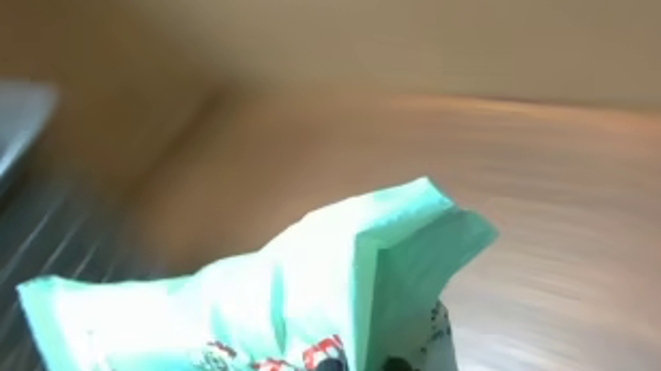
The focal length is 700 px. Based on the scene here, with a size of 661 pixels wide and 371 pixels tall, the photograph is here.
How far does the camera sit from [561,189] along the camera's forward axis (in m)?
0.54

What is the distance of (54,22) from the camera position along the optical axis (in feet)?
2.92

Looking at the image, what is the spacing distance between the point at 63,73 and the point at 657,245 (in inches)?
29.33

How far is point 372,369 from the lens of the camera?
9.0 centimetres

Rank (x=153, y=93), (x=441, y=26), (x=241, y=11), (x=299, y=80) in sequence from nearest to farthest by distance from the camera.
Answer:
(x=441, y=26), (x=241, y=11), (x=299, y=80), (x=153, y=93)

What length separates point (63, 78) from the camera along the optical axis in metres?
0.91

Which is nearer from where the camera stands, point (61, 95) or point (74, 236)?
point (74, 236)

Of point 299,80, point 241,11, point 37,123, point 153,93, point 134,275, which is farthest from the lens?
point 153,93

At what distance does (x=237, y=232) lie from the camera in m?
0.78

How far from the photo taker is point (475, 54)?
1.998 feet

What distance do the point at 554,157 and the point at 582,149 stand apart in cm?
2.4

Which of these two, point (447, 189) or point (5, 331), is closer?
point (5, 331)

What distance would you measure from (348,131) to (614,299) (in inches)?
14.96

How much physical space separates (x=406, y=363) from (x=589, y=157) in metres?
0.50

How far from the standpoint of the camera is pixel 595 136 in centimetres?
55.4

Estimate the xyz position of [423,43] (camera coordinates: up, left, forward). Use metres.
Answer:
(0.134, -0.089, 0.646)

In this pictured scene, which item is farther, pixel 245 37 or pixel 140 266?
pixel 245 37

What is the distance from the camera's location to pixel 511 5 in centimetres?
52.5

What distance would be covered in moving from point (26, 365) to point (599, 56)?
475 millimetres

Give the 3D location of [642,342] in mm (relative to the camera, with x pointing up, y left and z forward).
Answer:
(-98, -195, 431)

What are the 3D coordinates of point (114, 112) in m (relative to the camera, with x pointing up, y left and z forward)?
(0.101, 0.293, 0.964)

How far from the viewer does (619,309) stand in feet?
1.49

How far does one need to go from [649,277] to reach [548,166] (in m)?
0.14
